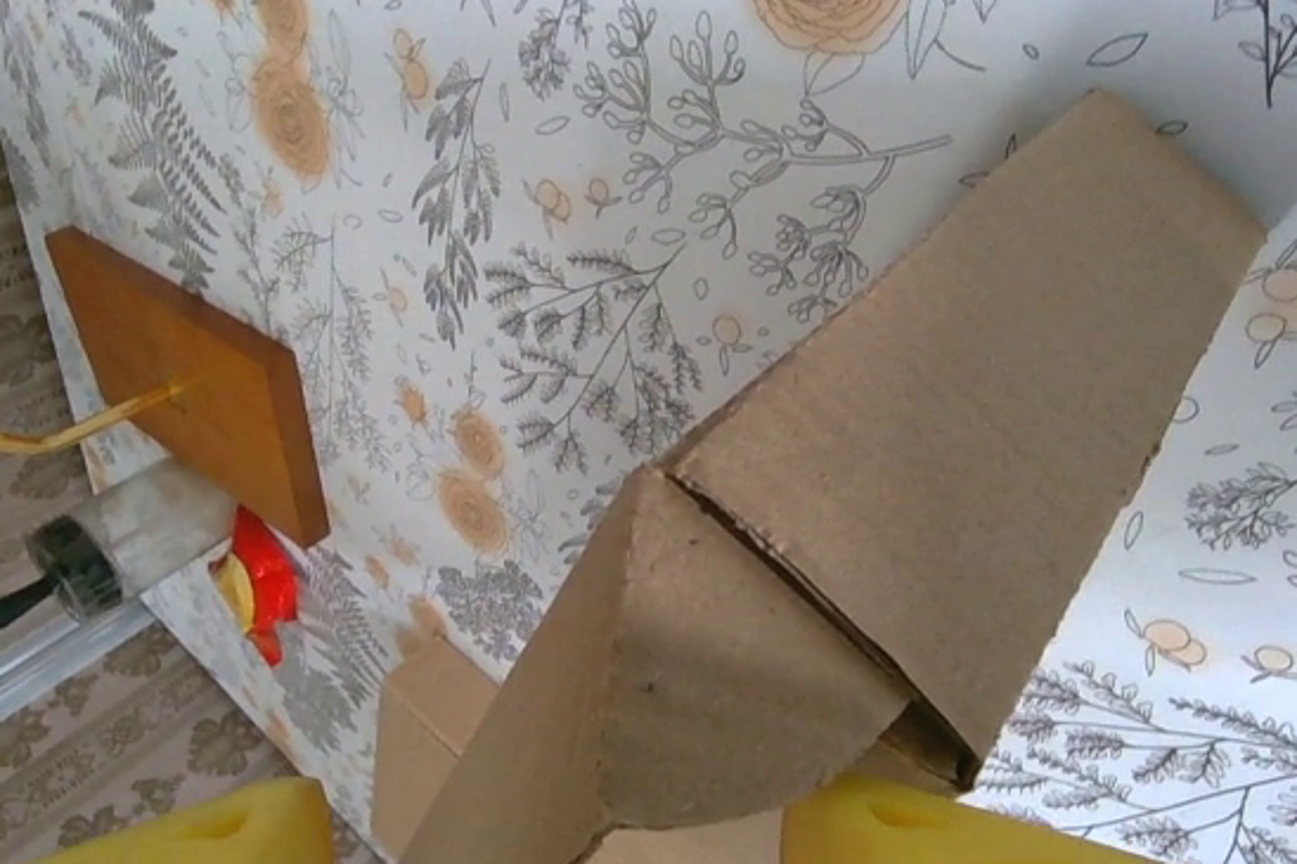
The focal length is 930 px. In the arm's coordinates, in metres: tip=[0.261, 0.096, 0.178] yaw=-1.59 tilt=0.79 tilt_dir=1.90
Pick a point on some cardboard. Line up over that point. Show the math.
Cardboard: at (820, 595)
Where the gripper would land: (1106, 258)
Offset right in the picture ~ 0.011 m, ignoring height (the point only appears left of the landing spot because of the viewpoint)
Offset up in the picture ~ 0.020 m, ignoring height (the point only appears below the landing spot because of the viewpoint)
Picture right, in the arm's axes = (cos(yaw), sin(yaw)) = (cos(-1.59), sin(-1.59)) = (-0.019, -1.000)
Picture up, in the arm's axes = (-sin(yaw), cos(yaw)) = (1.000, -0.019)
Move = offset right * picture right + offset up * picture up = 0.011 * (-0.019, -1.000) + 0.020 * (1.000, -0.019) = (0.020, -0.011) m
New position = tip + move = (0.261, 0.096) + (0.020, -0.011) = (0.281, 0.085) m
Distance to move = sqrt(0.020**2 + (-0.011)**2) = 0.023 m
Lined up already (within 0.02 m)? 0.023 >= 0.02, so no
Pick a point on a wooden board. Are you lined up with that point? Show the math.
Wooden board: at (237, 420)
Where the gripper would land: (1106, 258)
Offset right in the picture ~ -0.345 m
Offset up in the picture ~ -0.191 m
Picture right, in the arm's axes = (cos(yaw), sin(yaw)) = (cos(-1.59), sin(-1.59)) = (-0.019, -1.000)
Picture up, in the arm's axes = (-sin(yaw), cos(yaw)) = (1.000, -0.019)
Move = offset right * picture right + offset up * picture up = -0.345 * (-0.019, -1.000) + (-0.191) * (1.000, -0.019) = (-0.184, 0.349) m
New position = tip + move = (0.261, 0.096) + (-0.184, 0.349) = (0.077, 0.445) m
Distance to move = sqrt((-0.184)**2 + 0.349**2) = 0.395 m
Lined up (within 0.02 m)? 0.395 >= 0.02, so no
